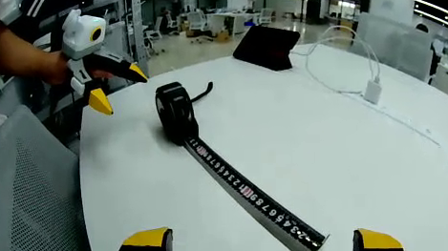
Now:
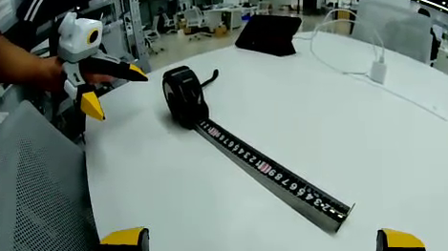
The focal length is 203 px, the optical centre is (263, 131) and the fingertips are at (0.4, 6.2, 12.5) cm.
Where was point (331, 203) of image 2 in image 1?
[307, 231]
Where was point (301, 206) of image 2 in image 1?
[278, 232]
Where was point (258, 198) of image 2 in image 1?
[239, 219]
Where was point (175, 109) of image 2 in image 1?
[166, 124]
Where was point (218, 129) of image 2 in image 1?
[206, 148]
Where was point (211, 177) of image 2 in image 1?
[196, 196]
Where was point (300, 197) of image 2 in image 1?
[278, 223]
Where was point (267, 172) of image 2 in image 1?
[249, 196]
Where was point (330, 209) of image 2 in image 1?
[306, 237]
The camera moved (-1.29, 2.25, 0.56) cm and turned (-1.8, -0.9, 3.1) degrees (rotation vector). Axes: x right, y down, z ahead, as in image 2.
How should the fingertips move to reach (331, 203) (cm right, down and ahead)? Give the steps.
In image 1: (307, 231)
Lens distortion: too large to triangulate
Depth ≈ 17.4 cm
Right of the camera ≈ 6.3 cm
Down from the camera ≈ 6.7 cm
Offset = (right, down, depth) - fingertips = (6.3, 6.7, 17.4) - (0.4, 6.2, 12.5) = (5.9, 0.5, 4.9) cm
Would closing now pinch that exact spot? no
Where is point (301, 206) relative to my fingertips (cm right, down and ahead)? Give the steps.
In image 1: (278, 232)
Lens distortion: too large to triangulate
Depth ≈ 18.2 cm
Right of the camera ≈ 3.6 cm
Down from the camera ≈ 7.2 cm
Offset = (right, down, depth) - fingertips = (3.6, 7.2, 18.2) - (0.4, 6.2, 12.5) = (3.2, 1.0, 5.7) cm
Would closing now pinch that exact spot? no
